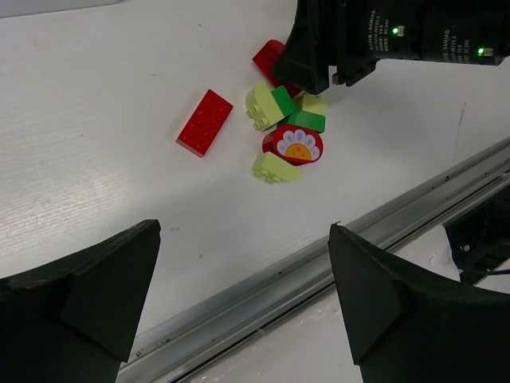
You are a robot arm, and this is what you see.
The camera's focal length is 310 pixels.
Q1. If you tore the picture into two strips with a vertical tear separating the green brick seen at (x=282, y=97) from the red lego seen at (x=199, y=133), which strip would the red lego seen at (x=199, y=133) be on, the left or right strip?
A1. Left

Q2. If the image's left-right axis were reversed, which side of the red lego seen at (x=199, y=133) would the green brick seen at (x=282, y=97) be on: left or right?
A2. Left

